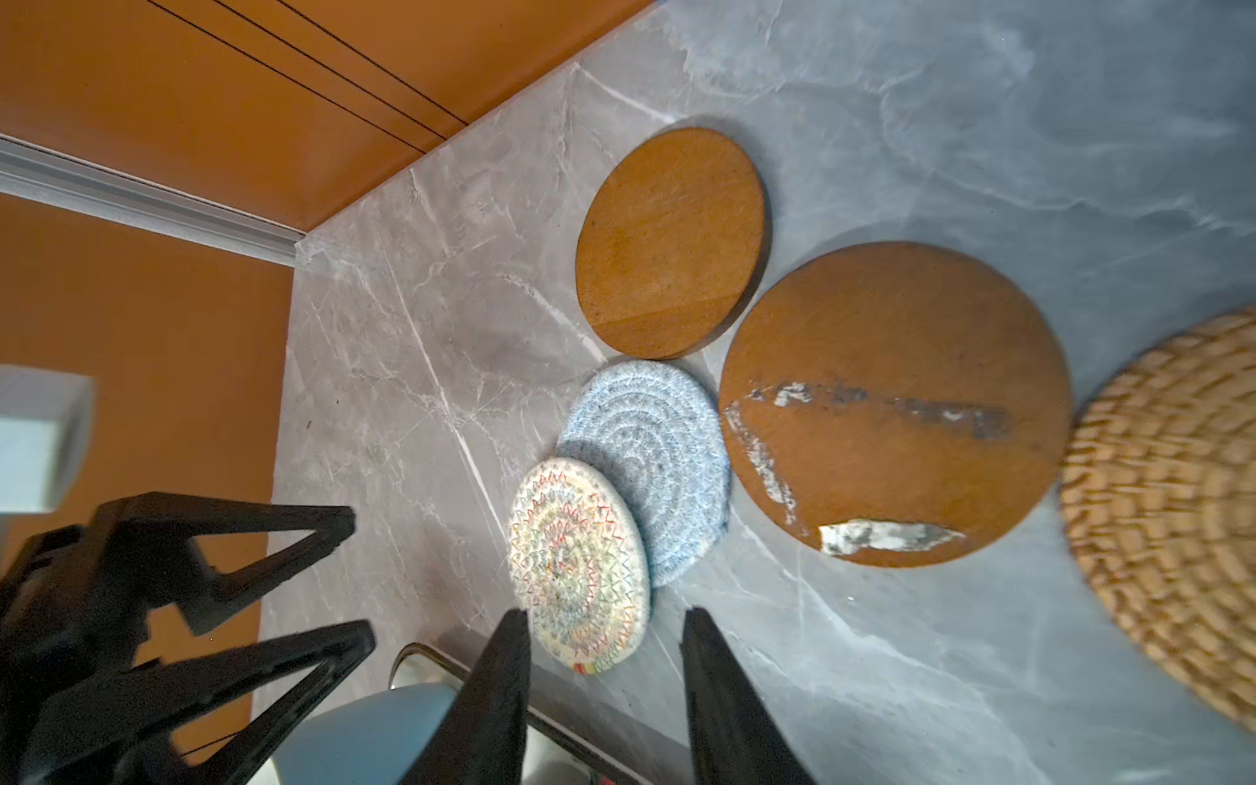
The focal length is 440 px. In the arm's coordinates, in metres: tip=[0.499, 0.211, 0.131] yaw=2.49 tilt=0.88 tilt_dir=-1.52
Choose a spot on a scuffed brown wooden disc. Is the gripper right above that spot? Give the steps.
Scuffed brown wooden disc: pixel (896, 399)
Where the gripper would land: (779, 545)
Offset right in the image ≈ 0.048 m
Offset up in the image ≈ 0.053 m
Image right, in the arm's axes = (cos(yaw), sin(yaw)) = (cos(2.49), sin(2.49)) = (-0.795, 0.606)
Image up, in the arm's axes = (-sin(yaw), cos(yaw)) = (-0.606, -0.795)
Move = offset right × image right + offset up × image up = 0.048 × (-0.795, 0.606) + 0.053 × (-0.606, -0.795) = (-0.070, -0.013) m
New position = tip + move = (0.499, 0.211) + (-0.070, -0.013) = (0.429, 0.198) m
Length of the move = √((-0.070)² + (-0.013)²) = 0.071 m
Lined up (within 0.02 m)? 0.071 ≥ 0.02, so no
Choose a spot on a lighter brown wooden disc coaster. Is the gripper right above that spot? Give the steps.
Lighter brown wooden disc coaster: pixel (674, 243)
Where the gripper would land: (779, 545)
Offset right in the image ≈ -0.039 m
Offset up in the image ≈ 0.131 m
Image right, in the arm's axes = (cos(yaw), sin(yaw)) = (cos(2.49), sin(2.49)) = (-0.795, 0.606)
Image up, in the arm's axes = (-sin(yaw), cos(yaw)) = (-0.606, -0.795)
Move = offset right × image right + offset up × image up = -0.039 × (-0.795, 0.606) + 0.131 × (-0.606, -0.795) = (-0.048, -0.128) m
New position = tip + move = (0.499, 0.211) + (-0.048, -0.128) = (0.451, 0.083) m
Length of the move = √((-0.048)² + (-0.128)²) = 0.137 m
Lined up (within 0.02 m)? 0.137 ≥ 0.02, so no
